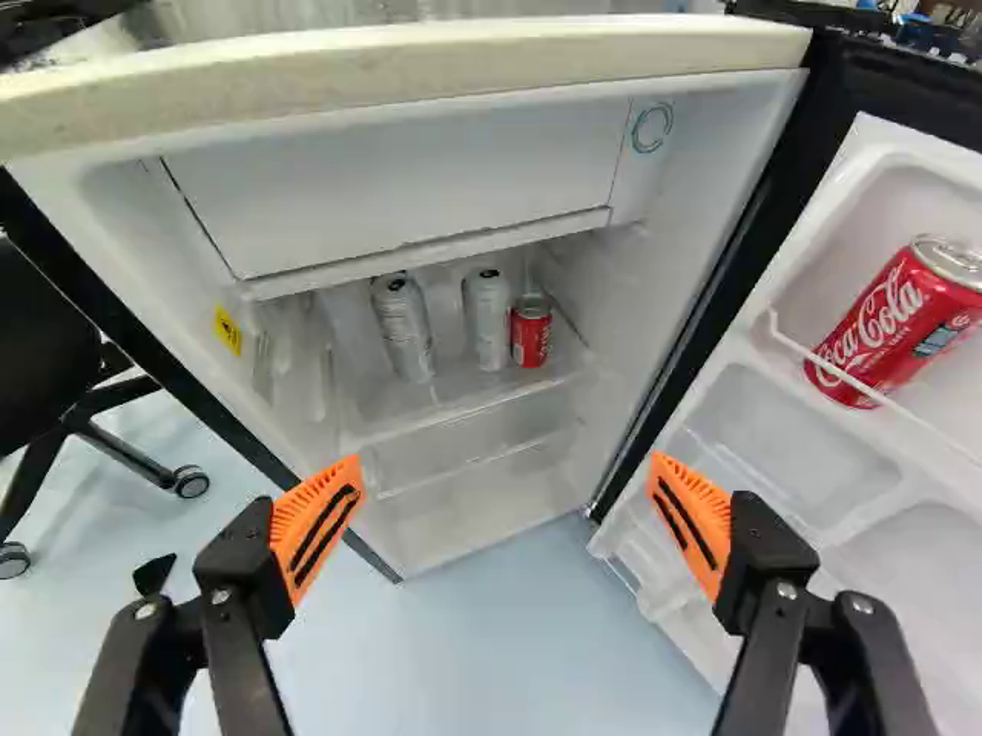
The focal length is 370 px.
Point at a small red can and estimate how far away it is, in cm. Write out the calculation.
Location: (530, 331)
Opposite edges: (530, 292), (530, 367)
Apparent span = 367 - 292 = 75 px
Physical span ~ 10.8 cm
Distance from the camera = focal length * physical span / apparent span = 370 * 10.8 / 75 = 53.3 cm
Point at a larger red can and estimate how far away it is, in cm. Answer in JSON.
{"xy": [904, 322], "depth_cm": 19.8}
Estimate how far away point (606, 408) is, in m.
0.60
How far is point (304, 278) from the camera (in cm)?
30.3
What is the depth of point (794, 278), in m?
0.25
